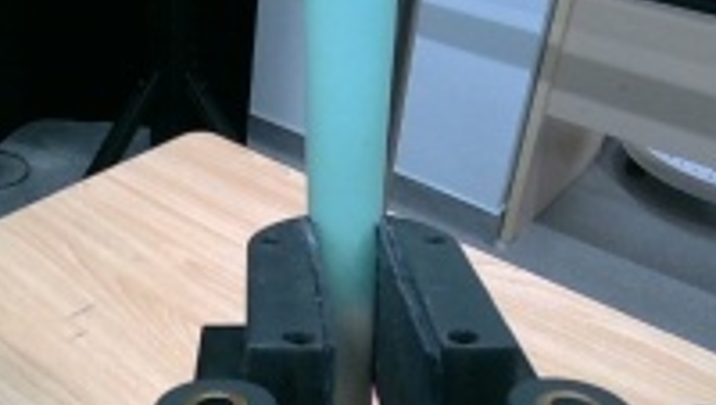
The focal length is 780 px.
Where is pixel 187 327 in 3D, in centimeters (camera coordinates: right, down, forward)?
(-12.4, 9.1, 55.4)

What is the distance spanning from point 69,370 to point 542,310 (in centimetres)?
35.8

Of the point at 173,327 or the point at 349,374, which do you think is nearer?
the point at 349,374

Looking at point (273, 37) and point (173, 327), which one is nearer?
point (173, 327)

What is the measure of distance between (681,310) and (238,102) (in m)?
1.055

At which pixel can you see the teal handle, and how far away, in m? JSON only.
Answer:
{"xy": [352, 19], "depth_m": 0.084}

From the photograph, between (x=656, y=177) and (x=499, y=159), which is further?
(x=656, y=177)

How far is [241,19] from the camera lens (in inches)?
66.54

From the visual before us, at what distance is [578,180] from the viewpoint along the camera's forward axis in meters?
2.112

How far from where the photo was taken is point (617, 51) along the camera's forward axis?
4.952ft

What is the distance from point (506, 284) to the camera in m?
0.646

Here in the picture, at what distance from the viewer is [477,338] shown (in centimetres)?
7.7

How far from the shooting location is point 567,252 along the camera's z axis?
182.0 centimetres

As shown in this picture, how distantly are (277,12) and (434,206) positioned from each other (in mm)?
574

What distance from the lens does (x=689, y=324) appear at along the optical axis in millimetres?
1638

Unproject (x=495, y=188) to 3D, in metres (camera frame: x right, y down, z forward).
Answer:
(0.296, -0.030, 1.749)

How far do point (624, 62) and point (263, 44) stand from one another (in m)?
0.796

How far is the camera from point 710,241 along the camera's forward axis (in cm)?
192.8
